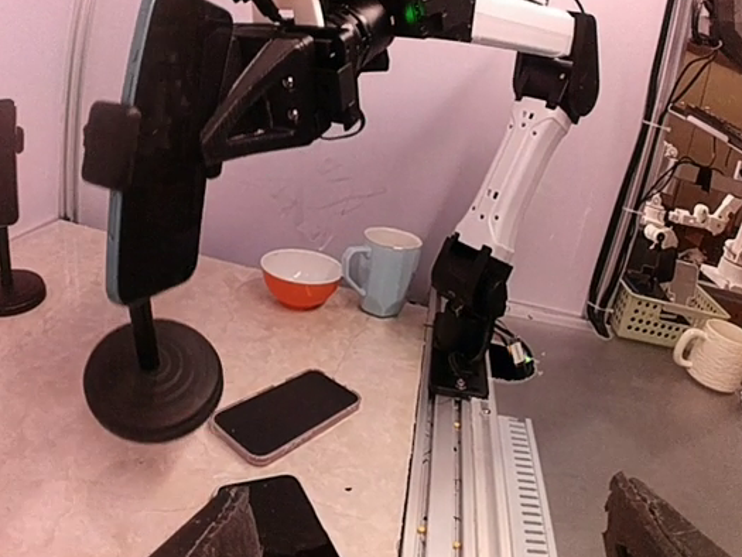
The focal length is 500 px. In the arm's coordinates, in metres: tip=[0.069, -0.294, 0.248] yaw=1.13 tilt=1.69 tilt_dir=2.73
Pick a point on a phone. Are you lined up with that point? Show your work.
Phone: at (274, 420)
Going straight down, the gripper lands: below the picture
Gap right in the picture ~ -0.102 m
Gap up in the picture ~ 0.294 m
Picture right, in the arm's axes = (cos(yaw), sin(yaw)) = (cos(1.13), sin(1.13)) = (0.427, 0.904)
Picture up, in the arm's axes = (-sin(yaw), cos(yaw)) = (-0.904, 0.427)
Move = gap right * picture right + gap up * picture up = -0.102 * (0.427, 0.904) + 0.294 * (-0.904, 0.427) = (-0.309, 0.033) m
New position = tip + move = (0.069, -0.294) + (-0.309, 0.033) = (-0.240, -0.261) m
Length of the move = sqrt((-0.309)**2 + 0.033**2) = 0.311 m
Lined up (within 0.02 m)? 0.311 >= 0.02, so no
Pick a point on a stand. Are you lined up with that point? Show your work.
Stand: at (156, 392)
Going straight down, the gripper lands: below the picture
Gap right in the picture ~ -0.162 m
Gap up in the picture ~ 0.179 m
Picture right, in the arm's axes = (cos(yaw), sin(yaw)) = (cos(1.13), sin(1.13)) = (0.427, 0.904)
Picture up, in the arm's axes = (-sin(yaw), cos(yaw)) = (-0.904, 0.427)
Move = gap right * picture right + gap up * picture up = -0.162 * (0.427, 0.904) + 0.179 * (-0.904, 0.427) = (-0.231, -0.070) m
New position = tip + move = (0.069, -0.294) + (-0.231, -0.070) = (-0.162, -0.364) m
Length of the move = sqrt((-0.231)**2 + (-0.070)**2) = 0.241 m
Lined up (within 0.02 m)? 0.241 >= 0.02, so no
